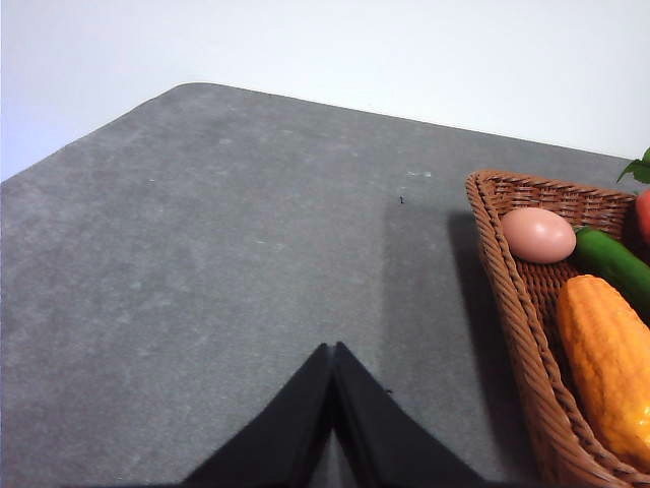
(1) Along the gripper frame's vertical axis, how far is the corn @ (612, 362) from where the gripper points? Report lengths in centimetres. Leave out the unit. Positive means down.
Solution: 7.2
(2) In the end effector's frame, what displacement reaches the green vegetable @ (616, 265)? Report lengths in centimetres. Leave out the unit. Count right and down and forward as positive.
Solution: (22.3, 7.3, 23.3)
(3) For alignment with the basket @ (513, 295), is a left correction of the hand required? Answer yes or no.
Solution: no
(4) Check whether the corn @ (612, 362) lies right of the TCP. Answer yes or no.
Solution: yes
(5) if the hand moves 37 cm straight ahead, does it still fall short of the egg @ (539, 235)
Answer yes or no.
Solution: no
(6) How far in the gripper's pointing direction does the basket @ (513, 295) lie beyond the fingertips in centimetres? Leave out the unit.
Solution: 13.5
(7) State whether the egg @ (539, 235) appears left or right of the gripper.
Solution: right
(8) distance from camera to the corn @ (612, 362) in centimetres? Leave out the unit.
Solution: 24.4
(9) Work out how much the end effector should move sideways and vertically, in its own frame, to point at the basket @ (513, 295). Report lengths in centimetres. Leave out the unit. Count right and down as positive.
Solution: (10.3, 5.0)
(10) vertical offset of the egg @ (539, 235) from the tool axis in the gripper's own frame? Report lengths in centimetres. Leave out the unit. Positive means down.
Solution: 5.6
